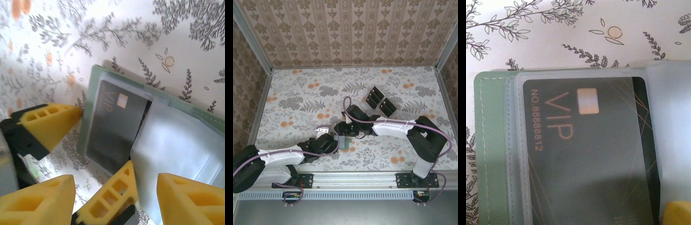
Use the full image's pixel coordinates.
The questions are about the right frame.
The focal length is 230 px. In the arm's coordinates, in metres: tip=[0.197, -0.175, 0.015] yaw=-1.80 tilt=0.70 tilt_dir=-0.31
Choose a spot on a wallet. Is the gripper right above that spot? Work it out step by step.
Wallet: pixel (492, 179)
Where the gripper would land: (568, 210)
Gap right in the image ≈ -0.031 m
Gap up in the image ≈ 0.012 m
Image right, in the arm's axes = (cos(yaw), sin(yaw)) = (cos(-1.80), sin(-1.80)) = (-0.227, -0.974)
Image up, in the arm's axes = (-sin(yaw), cos(yaw)) = (0.974, -0.227)
Move = gap right × image right + gap up × image up = -0.031 × (-0.227, -0.974) + 0.012 × (0.974, -0.227) = (0.019, 0.027) m
Target = tip + move = (0.197, -0.175) + (0.019, 0.027) = (0.216, -0.148) m
Length of the move = √(0.019² + 0.027²) = 0.033 m
Lined up (within 0.02 m)? 0.033 ≥ 0.02, so no
